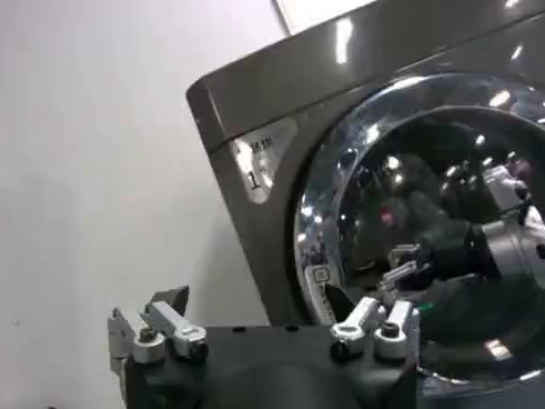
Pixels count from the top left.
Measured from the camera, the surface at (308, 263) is 60.2 cm away.
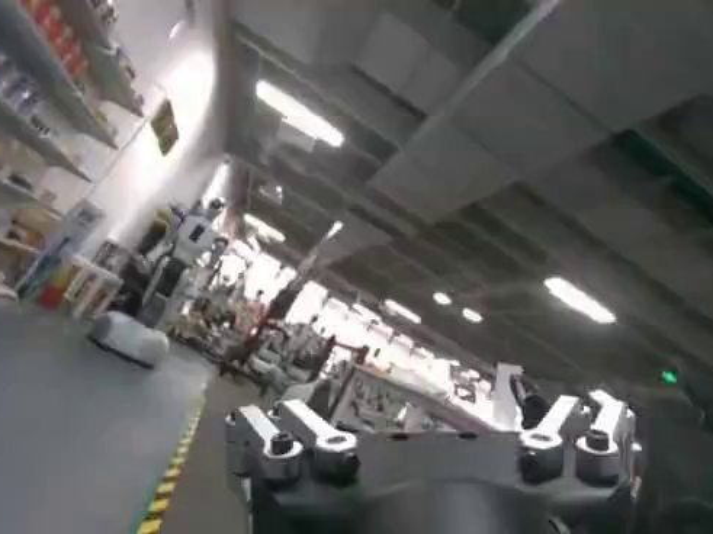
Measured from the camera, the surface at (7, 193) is 360.2 cm away.
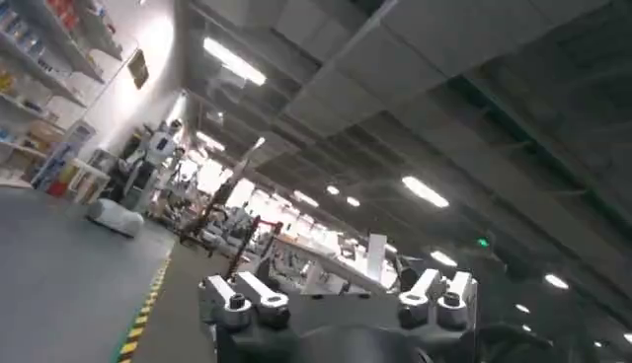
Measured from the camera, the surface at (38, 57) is 258.4 cm away.
